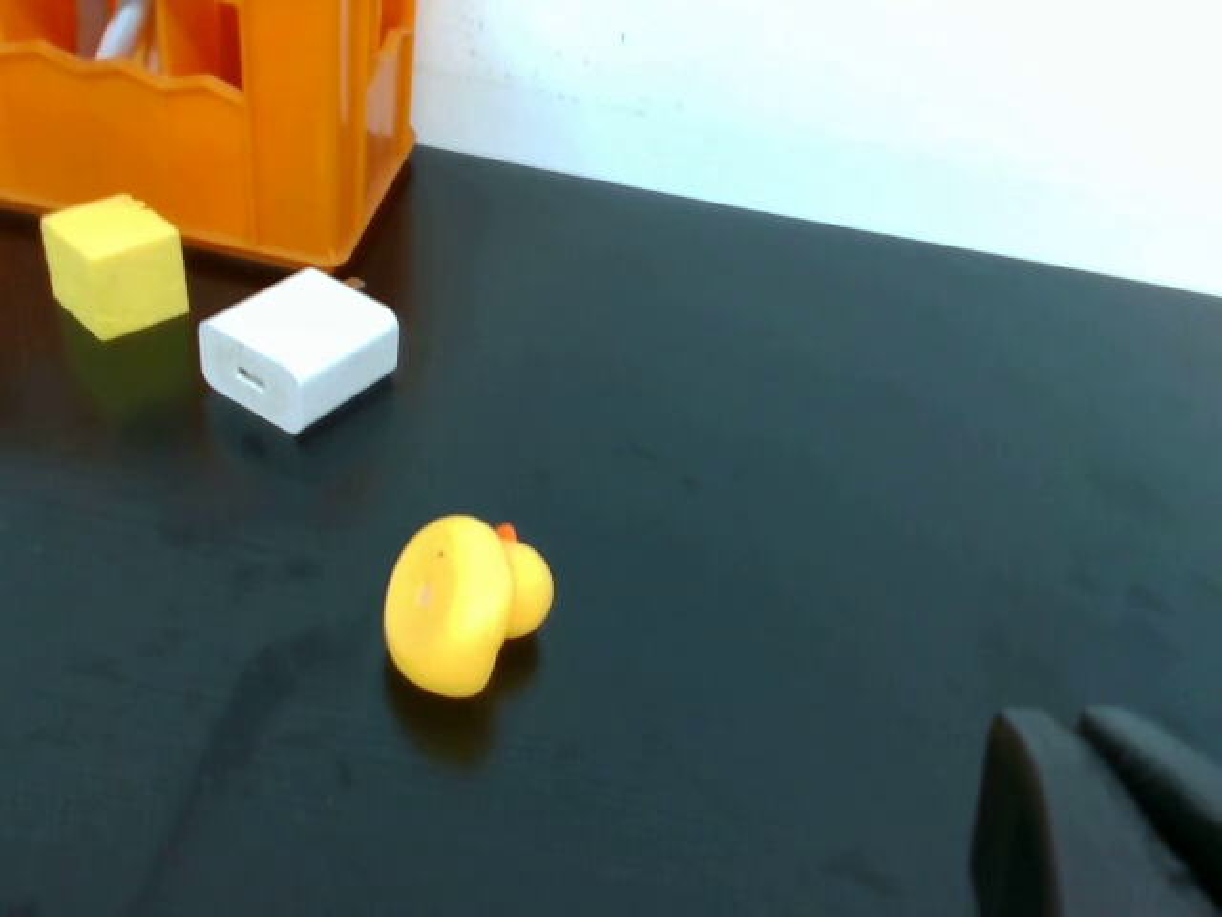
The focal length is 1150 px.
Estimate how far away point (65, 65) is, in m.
0.443
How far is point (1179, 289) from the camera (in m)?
0.620
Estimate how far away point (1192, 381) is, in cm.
55.4
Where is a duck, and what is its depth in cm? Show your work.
Pixel: (468, 591)
Edge pixels: (397, 669), (516, 538)
Apparent span = sqrt((516 - 397)**2 + (669 - 538)**2) = 177 px
Real span ~ 5.3 cm
Depth = focal length * real span / apparent span = 1150 * 5.3 / 177 = 34.4 cm
